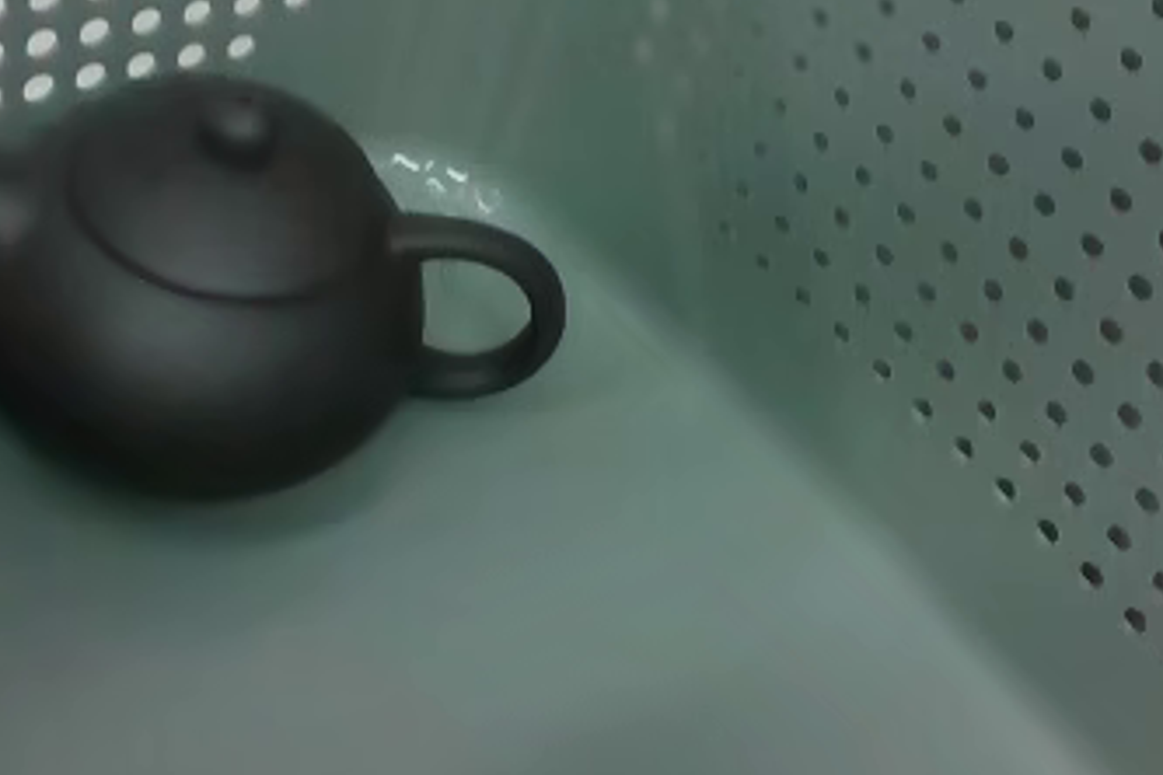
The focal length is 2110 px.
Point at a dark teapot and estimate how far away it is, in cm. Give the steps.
Position in the image: (183, 277)
Opposite edges: (198, 79), (300, 475)
Size in the image = √((300 − 198)² + (475 − 79)²) = 409 px
Physical size ≈ 6.9 cm
Distance = focal length × physical size ÷ size in the image = 2110 × 6.9 ÷ 409 = 35.6 cm
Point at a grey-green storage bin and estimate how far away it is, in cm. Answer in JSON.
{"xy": [1014, 556], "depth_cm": 37.4}
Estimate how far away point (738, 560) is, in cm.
39.2
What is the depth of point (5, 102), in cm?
36.9
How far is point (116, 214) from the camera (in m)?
0.340
